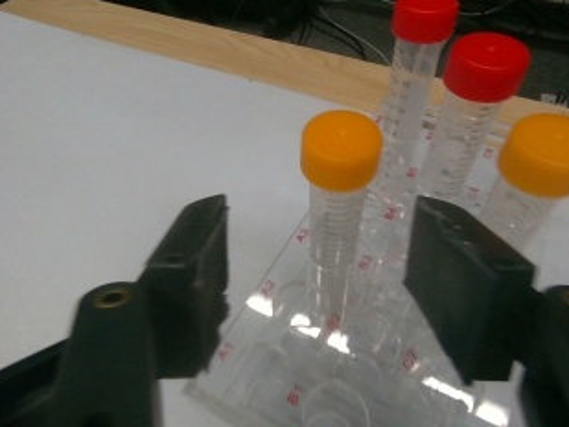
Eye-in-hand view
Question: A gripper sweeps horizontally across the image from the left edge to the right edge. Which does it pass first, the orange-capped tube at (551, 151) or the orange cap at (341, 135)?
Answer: The orange cap

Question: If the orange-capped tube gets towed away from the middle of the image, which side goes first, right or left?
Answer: Right

